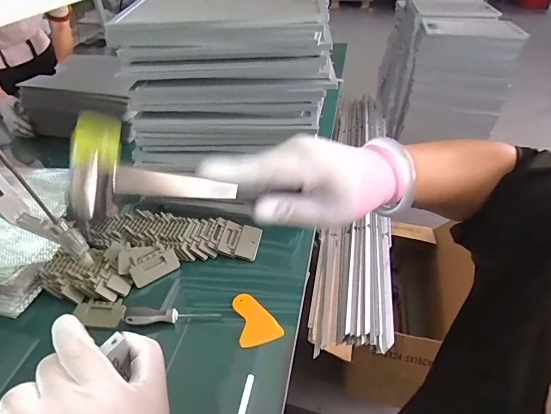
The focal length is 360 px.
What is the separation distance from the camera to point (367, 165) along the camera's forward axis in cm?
31.2

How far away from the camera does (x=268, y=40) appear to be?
22.13 inches

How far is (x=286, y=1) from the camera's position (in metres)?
0.612

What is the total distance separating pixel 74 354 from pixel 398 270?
1.167m

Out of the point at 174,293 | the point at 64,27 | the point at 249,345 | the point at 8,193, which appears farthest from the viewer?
the point at 64,27

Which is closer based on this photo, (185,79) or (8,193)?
(8,193)

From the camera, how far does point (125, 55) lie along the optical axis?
23.34 inches

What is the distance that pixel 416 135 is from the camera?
1544 mm

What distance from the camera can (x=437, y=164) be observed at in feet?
1.182

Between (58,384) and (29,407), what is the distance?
1.9 cm

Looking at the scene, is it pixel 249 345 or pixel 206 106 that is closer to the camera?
pixel 249 345

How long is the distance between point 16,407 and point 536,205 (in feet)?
1.420

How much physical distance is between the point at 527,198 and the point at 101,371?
384mm

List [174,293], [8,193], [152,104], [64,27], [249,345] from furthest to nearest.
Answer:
[64,27] → [174,293] → [152,104] → [249,345] → [8,193]

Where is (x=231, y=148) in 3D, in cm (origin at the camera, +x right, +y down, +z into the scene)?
(-8.1, -11.0, 67.7)

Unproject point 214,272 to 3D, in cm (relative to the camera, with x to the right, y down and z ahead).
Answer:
(-15.4, 16.7, 91.9)

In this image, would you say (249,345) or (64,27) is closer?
(249,345)

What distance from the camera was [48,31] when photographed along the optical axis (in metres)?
1.433

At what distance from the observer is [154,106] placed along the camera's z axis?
640 millimetres

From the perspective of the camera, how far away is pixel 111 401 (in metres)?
0.242

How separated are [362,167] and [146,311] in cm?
46.3

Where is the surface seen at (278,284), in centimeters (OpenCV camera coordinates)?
(0.8, 20.1, 93.6)

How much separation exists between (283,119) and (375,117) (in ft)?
2.927
